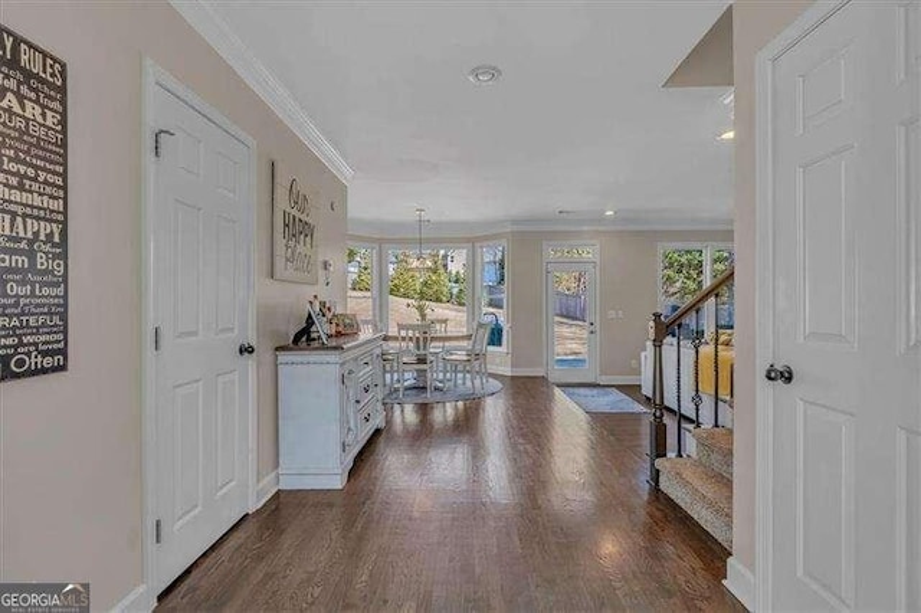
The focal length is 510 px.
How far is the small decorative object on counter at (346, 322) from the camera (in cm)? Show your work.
Endpoints: (329, 322), (359, 322)
Physical size ≈ 25.6 cm
Size in pixels = 359 − 329 = 30 px
Depth = focal length × physical size ÷ size in pixels = 510 × 25.6 ÷ 30 = 435.2 cm
